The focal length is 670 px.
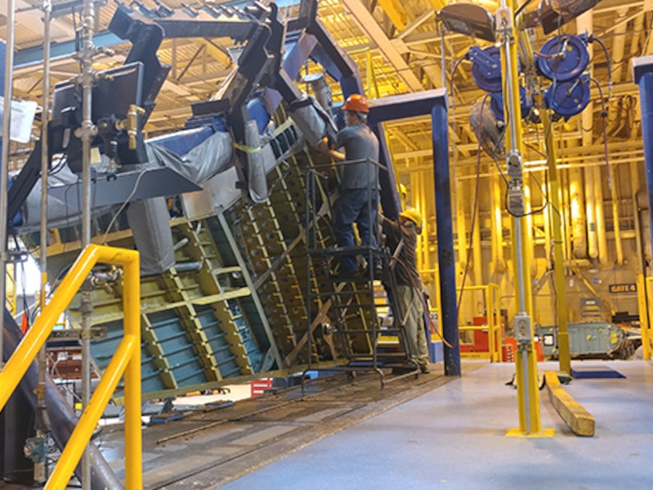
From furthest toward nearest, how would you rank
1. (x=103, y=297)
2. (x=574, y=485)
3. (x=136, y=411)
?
(x=103, y=297) > (x=574, y=485) > (x=136, y=411)

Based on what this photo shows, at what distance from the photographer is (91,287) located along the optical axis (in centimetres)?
282

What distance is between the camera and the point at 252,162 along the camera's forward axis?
6.01m

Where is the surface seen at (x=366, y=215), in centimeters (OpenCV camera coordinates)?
(48, -35, 819)

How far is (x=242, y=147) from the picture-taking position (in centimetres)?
579

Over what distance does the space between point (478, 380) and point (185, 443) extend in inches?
186

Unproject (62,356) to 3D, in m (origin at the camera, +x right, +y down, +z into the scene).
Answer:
(-4.30, 1.82, 10.73)

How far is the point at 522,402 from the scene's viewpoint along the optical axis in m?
4.70

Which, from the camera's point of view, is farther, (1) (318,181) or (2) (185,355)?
(1) (318,181)

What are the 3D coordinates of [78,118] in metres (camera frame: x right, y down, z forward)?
(-1.25, -0.64, 3.32)

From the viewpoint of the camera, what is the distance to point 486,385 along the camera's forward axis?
7.76 meters

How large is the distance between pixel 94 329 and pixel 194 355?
4.25 m

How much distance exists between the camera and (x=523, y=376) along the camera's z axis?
4629mm

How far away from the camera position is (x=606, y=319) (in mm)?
19621

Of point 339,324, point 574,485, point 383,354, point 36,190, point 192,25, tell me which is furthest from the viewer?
point 383,354

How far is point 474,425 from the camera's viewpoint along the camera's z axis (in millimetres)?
5074

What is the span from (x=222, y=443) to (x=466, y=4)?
4.40 m

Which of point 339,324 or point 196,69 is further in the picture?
point 196,69

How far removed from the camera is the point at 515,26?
5.17m

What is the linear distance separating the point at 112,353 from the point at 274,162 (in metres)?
2.72

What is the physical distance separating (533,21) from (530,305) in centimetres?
337

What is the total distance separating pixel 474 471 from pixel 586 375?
18.8 ft

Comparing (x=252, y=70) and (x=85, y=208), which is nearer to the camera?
(x=85, y=208)
